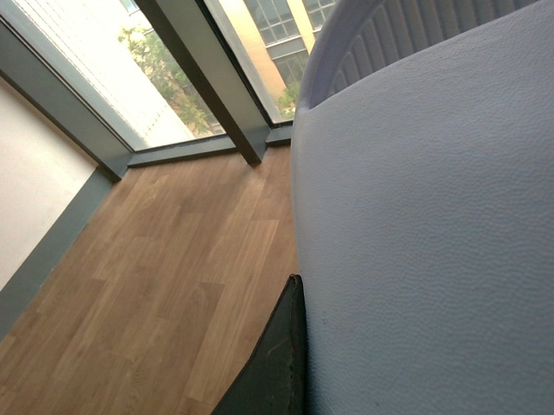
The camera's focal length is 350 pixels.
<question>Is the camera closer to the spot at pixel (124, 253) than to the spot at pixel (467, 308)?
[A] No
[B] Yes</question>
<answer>[A]</answer>
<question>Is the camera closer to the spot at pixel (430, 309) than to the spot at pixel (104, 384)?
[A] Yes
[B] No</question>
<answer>[A]</answer>
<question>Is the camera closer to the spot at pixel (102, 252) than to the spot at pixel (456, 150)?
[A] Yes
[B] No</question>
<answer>[B]</answer>
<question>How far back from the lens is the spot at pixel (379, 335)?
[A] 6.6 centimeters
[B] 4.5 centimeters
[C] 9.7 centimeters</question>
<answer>[A]</answer>
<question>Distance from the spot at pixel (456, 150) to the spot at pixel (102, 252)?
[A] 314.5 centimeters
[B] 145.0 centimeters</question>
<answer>[B]</answer>
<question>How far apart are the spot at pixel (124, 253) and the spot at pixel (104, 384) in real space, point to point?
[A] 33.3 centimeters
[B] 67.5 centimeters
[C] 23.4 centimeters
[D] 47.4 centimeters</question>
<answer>[D]</answer>
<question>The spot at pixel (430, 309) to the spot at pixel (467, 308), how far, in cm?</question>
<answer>0.6 centimeters</answer>
